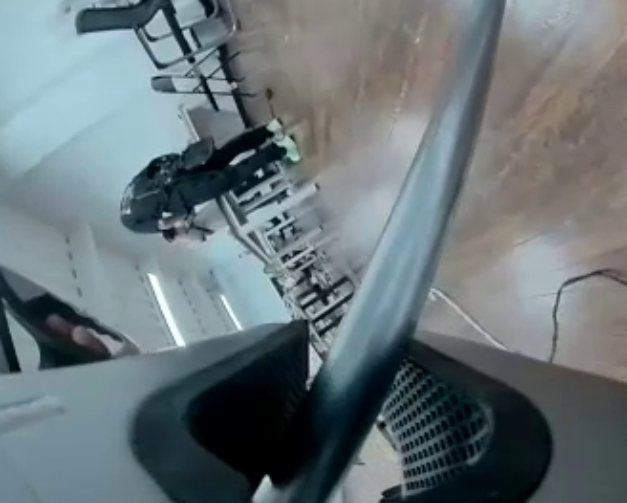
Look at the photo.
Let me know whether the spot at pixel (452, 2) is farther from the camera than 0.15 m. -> Yes.
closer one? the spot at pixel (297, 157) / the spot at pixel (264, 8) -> The spot at pixel (264, 8).
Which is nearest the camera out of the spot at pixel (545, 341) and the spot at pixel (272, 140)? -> The spot at pixel (545, 341).
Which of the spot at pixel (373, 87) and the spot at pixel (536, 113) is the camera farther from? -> The spot at pixel (373, 87).
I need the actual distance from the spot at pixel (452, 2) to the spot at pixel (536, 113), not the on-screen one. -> 0.258 m.
